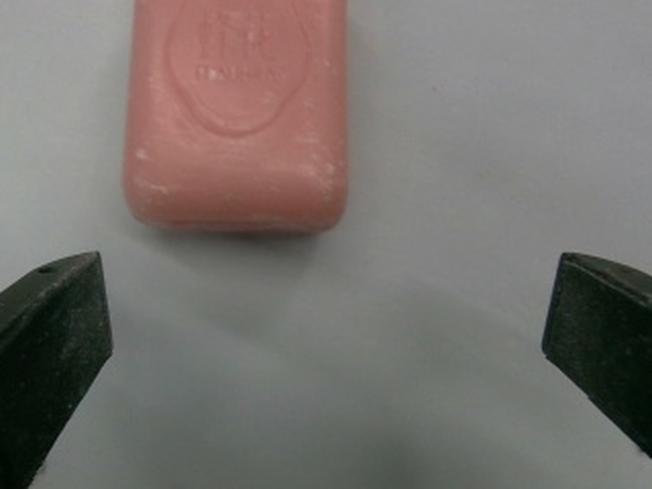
the spot at (504, 172) z distance from camera: 13 cm
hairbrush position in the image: no hairbrush in this image
depth of the pink soap at (235, 113): 10 cm
